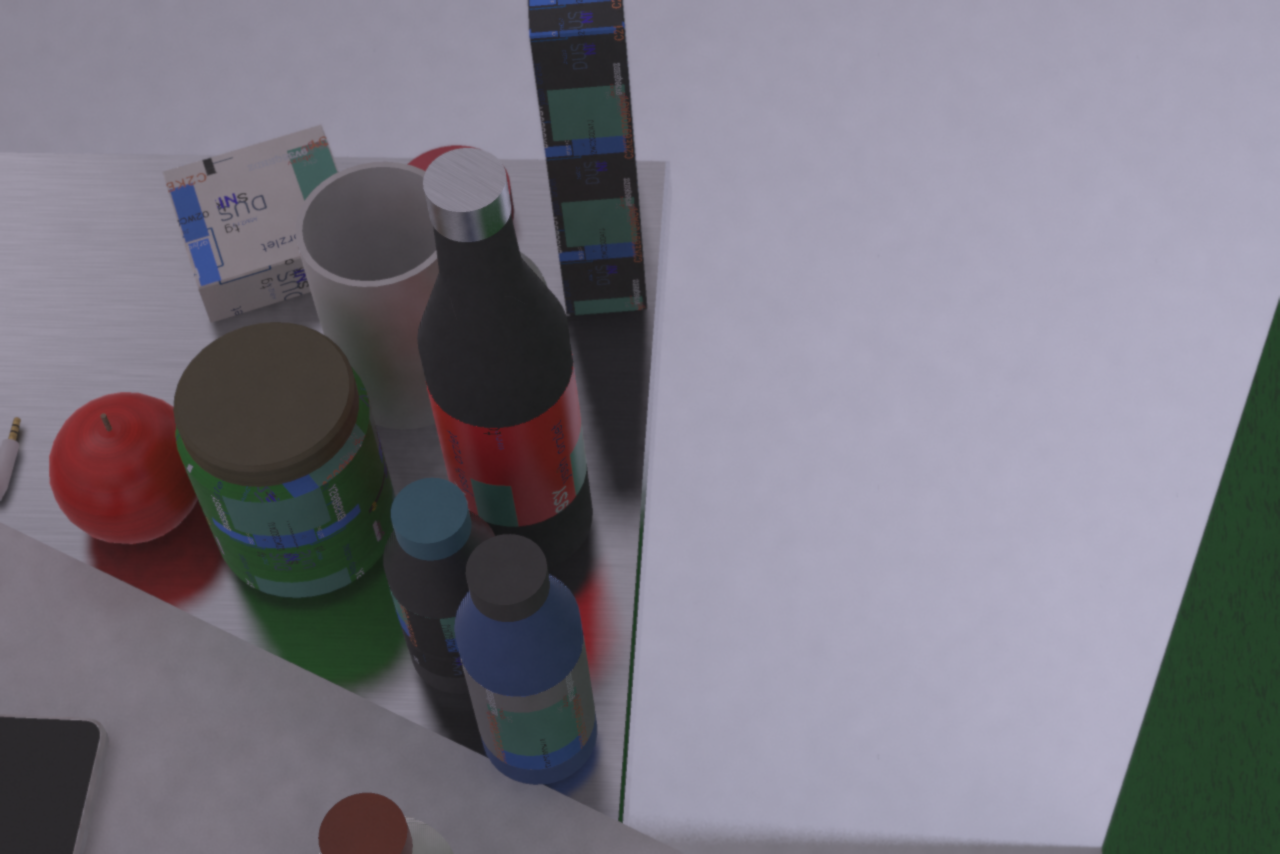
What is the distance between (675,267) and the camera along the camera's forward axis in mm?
2138

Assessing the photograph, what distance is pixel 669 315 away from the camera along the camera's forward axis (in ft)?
6.91

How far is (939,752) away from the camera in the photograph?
183.2 cm

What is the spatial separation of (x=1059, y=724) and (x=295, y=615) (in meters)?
1.05

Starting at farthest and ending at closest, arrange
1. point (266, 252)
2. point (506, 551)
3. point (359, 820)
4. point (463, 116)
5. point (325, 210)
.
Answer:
point (463, 116), point (266, 252), point (325, 210), point (506, 551), point (359, 820)

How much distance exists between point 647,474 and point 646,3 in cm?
145.5

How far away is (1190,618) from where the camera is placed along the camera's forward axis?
4.571ft

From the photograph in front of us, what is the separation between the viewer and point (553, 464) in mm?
883

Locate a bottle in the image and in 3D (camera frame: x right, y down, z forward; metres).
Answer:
[432, 574], at (-0.081, 0.058, 0.840)

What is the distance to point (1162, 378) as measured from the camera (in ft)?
6.67

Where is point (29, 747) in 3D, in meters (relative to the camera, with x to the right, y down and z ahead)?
(-0.256, 0.135, 0.899)

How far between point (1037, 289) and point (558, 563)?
124.6 centimetres

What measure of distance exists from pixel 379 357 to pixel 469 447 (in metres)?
0.10

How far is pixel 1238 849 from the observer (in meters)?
1.23

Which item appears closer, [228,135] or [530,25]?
[530,25]

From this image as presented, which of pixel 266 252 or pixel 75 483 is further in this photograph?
pixel 266 252

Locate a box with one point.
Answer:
(589,151)

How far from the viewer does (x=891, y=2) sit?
7.629 feet

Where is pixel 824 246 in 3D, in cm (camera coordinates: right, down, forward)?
(18.5, -18.1, 214.3)
